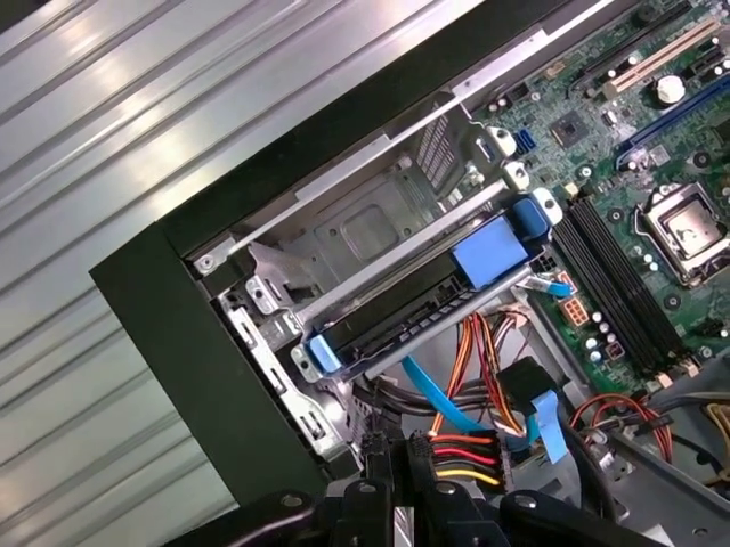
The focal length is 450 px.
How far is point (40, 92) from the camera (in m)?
0.366
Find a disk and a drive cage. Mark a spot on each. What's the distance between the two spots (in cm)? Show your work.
Disk: at (395, 320), depth ≈ 20.1 cm
Drive cage: at (365, 228), depth ≈ 35.6 cm
Gap in the image plane ≈ 6.0 cm
Depth gap = 35.6 − 20.1 = 15.5 cm
Distance = √(gap in the image plane² + depth gap²) = √(6.0² + 15.5²) = 16.6 cm
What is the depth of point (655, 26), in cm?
33.2
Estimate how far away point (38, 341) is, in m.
0.370
